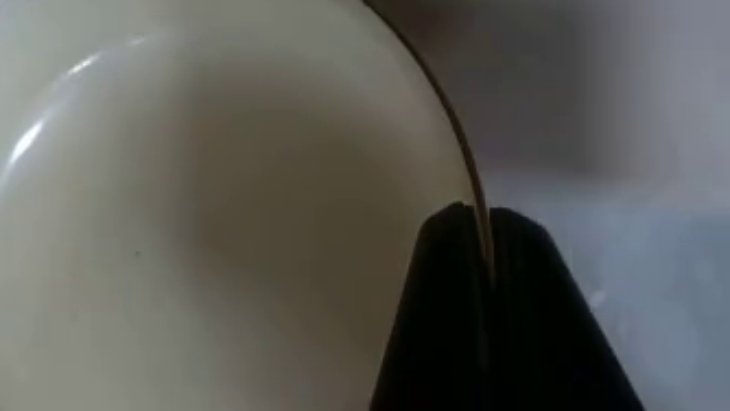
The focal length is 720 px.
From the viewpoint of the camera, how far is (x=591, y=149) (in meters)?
0.173

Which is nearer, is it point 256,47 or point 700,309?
point 256,47

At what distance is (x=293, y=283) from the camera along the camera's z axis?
0.166 meters

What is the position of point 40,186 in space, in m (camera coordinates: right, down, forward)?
(-0.077, -0.004, 0.179)

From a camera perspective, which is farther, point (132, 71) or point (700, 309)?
point (700, 309)

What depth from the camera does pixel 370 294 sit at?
0.521ft

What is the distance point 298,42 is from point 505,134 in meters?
0.057

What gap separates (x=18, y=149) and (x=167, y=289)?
0.049 m

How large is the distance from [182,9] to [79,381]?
8.9 centimetres

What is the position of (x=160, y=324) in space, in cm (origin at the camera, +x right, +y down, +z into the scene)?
(-4.8, 2.9, 17.3)

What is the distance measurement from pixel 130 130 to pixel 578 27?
11.0 cm

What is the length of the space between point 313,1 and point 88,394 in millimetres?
104

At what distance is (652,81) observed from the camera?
0.551 ft

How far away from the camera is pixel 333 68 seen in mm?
156

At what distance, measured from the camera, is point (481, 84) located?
182 mm

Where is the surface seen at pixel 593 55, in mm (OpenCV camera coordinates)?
(56, -36, 172)

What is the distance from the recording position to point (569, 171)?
0.574 feet

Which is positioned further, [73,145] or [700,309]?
[700,309]

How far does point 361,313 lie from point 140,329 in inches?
2.15

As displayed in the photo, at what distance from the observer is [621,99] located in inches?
6.70

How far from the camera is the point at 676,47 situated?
166mm
